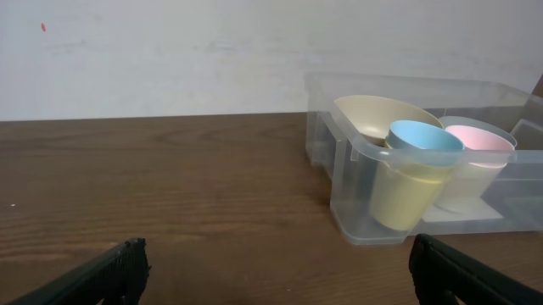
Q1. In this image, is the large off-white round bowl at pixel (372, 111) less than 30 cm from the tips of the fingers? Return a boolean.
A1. false

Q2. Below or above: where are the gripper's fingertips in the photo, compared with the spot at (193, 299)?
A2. above

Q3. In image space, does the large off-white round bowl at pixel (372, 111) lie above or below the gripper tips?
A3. above

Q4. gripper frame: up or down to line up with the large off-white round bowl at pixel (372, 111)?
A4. down

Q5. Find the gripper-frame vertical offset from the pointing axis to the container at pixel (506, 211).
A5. down by 13.7 cm

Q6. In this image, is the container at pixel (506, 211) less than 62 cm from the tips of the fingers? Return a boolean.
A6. true

